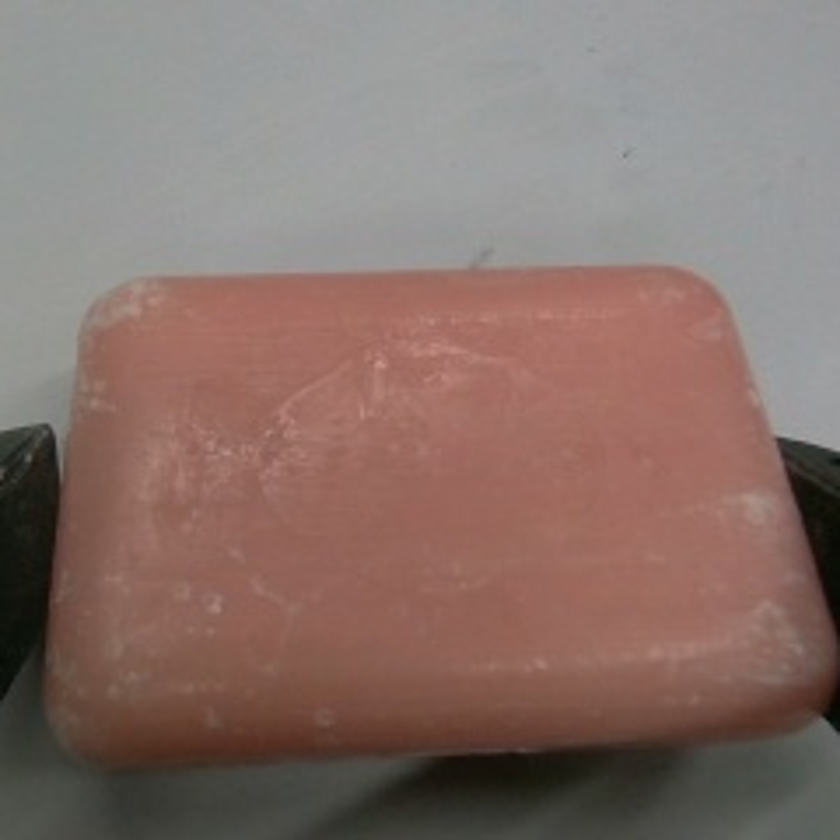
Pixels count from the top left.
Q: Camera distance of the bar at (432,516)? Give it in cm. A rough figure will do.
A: 7 centimeters
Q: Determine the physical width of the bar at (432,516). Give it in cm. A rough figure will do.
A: 5 centimeters
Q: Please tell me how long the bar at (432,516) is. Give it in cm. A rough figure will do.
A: 7 centimeters
